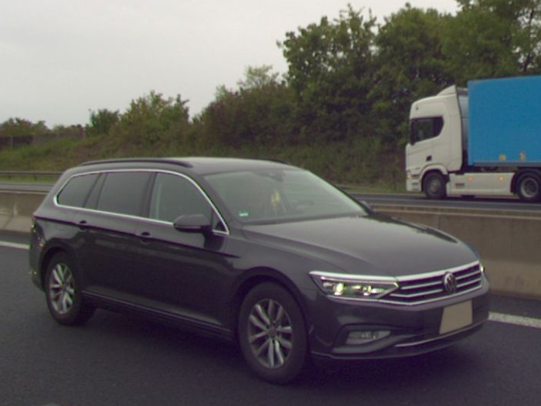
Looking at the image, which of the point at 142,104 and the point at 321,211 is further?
the point at 142,104

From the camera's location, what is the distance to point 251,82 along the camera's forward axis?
53717 millimetres

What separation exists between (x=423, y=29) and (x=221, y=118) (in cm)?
1554

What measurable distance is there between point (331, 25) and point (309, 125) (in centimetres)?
589

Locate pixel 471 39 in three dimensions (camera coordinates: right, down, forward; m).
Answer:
(9.07, -7.15, 33.54)

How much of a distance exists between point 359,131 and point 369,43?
4834 mm

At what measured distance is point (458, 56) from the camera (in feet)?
115

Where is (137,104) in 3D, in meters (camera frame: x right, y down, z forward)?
(-10.57, -7.84, 63.38)

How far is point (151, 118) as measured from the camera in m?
61.4

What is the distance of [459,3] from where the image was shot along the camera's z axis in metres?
36.0

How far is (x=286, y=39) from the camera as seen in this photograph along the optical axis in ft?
154

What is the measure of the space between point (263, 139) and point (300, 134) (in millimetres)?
2856

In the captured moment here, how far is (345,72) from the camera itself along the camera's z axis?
42296mm

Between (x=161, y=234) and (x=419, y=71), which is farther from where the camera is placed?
(x=419, y=71)

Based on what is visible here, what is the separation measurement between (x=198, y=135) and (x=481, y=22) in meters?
25.5

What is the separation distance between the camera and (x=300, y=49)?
4649 cm

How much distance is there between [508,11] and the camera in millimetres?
36749

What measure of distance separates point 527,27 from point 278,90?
18799mm

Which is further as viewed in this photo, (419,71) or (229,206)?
(419,71)

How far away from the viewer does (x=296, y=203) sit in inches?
276

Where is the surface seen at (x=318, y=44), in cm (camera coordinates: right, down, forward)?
(279, -887, 4378)

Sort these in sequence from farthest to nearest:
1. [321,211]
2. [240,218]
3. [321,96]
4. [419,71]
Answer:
[321,96] → [419,71] → [240,218] → [321,211]

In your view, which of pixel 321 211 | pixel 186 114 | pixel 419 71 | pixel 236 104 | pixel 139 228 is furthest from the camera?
pixel 186 114
